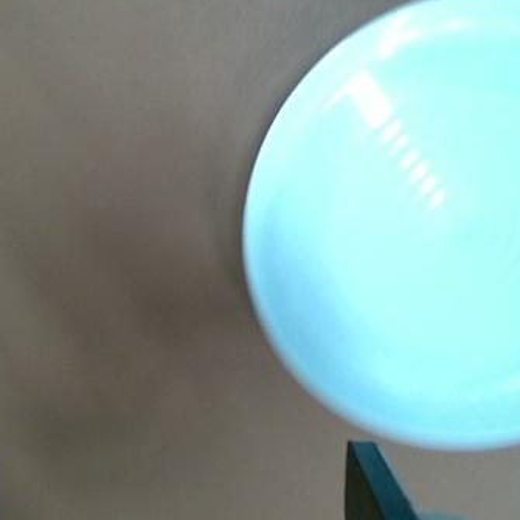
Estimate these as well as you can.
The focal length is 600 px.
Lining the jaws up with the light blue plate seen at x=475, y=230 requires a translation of 11.6 centimeters to the right and 5.3 centimeters up.
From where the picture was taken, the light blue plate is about 23.9 centimeters away.
